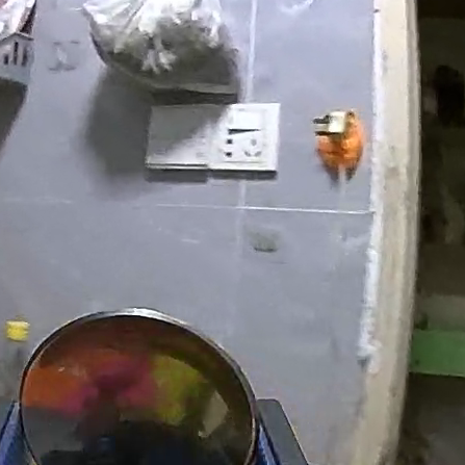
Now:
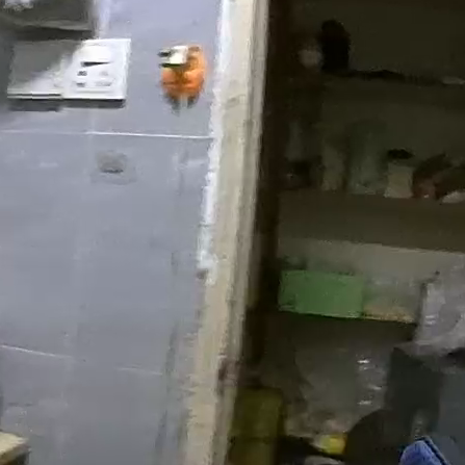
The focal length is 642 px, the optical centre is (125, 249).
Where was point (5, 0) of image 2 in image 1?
[143, 61]
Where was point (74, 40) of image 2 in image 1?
[218, 104]
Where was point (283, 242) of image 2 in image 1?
hidden
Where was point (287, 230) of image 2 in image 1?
hidden
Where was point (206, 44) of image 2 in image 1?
[362, 109]
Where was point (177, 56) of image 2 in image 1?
[334, 124]
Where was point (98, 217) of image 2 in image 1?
[250, 300]
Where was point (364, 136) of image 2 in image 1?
out of view
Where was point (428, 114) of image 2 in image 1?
out of view
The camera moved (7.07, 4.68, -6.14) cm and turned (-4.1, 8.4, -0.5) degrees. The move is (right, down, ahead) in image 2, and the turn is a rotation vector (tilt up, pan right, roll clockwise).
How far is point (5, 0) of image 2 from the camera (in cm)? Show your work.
Match in image 1: (143, 61)
Lens distortion: too large to triangulate
Estimated depth: about 78.9 cm
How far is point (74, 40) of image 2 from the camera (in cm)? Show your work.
Match in image 1: (218, 104)
Lens distortion: too large to triangulate
Estimated depth: about 83.8 cm
